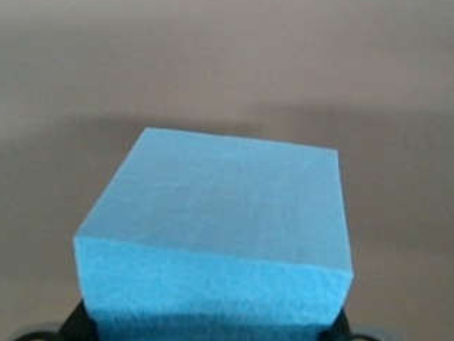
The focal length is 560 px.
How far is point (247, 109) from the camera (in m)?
0.222
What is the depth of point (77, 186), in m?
0.232
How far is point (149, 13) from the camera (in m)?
0.213
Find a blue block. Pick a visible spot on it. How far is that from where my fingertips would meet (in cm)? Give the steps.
Where the fingertips would meet: pixel (216, 319), depth ≈ 16.4 cm
Blue block: pixel (213, 260), depth ≈ 12.4 cm
Ahead = object depth - fingertip depth = 12.4 - 16.4 = -4.0 cm
Right of the fingertips ≈ 0.2 cm
Down from the fingertips ≈ -2.9 cm
Straight-line distance = √(ahead² + right² + down²) = √((-4.0)² + 0.2² + (-2.9)²) = 4.9 cm
